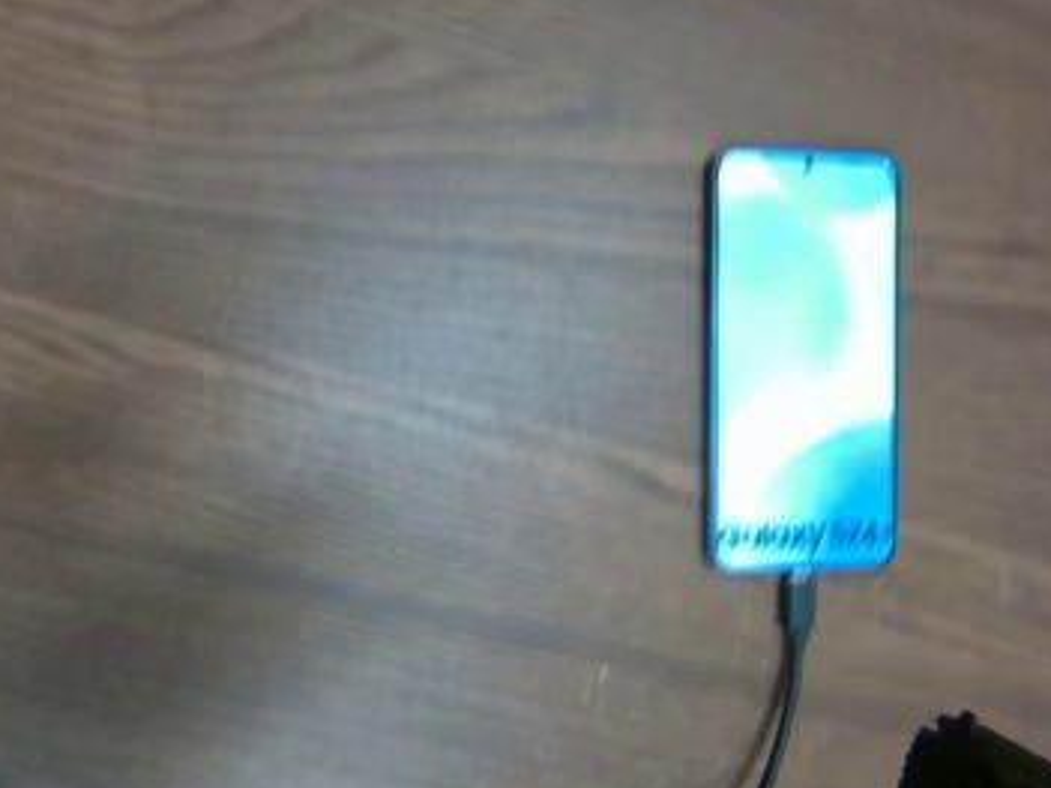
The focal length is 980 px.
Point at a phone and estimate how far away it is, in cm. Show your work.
Pixel: (803, 202)
Endpoints: (803, 148), (803, 567)
Size in the image = 567 − 148 = 419 px
Physical size ≈ 15.8 cm
Distance = focal length × physical size / size in the image = 980 × 15.8 / 419 = 37.0 cm
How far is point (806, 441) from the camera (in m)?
0.367
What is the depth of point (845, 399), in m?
0.368
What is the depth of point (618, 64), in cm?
36.1
